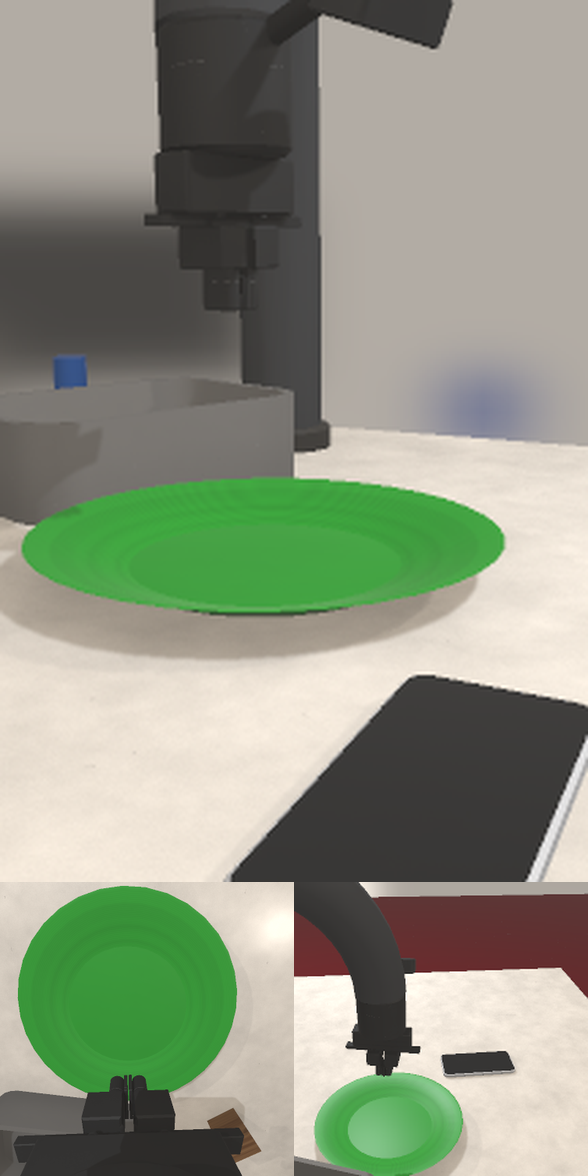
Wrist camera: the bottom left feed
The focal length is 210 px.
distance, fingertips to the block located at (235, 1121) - 0.242m
